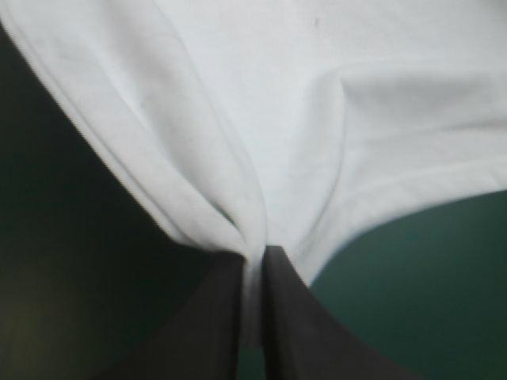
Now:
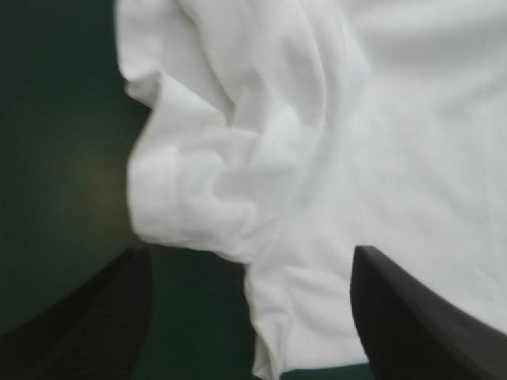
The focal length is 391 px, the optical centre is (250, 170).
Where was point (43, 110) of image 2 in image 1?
out of view
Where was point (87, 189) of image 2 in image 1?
out of view
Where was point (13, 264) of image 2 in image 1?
out of view
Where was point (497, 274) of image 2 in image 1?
out of view
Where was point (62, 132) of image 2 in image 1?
out of view
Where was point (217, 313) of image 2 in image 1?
out of view
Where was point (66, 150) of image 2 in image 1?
out of view
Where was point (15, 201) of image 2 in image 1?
out of view
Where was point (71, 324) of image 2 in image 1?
on the gripper
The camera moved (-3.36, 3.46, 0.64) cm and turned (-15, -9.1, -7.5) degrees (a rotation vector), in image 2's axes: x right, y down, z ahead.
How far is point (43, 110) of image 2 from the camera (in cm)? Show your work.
Same point in image 1: out of view, so can't triangulate
Estimated depth ≈ 23.0 cm
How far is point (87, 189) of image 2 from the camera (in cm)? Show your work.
Same point in image 1: out of view, so can't triangulate
Estimated depth ≈ 23.7 cm
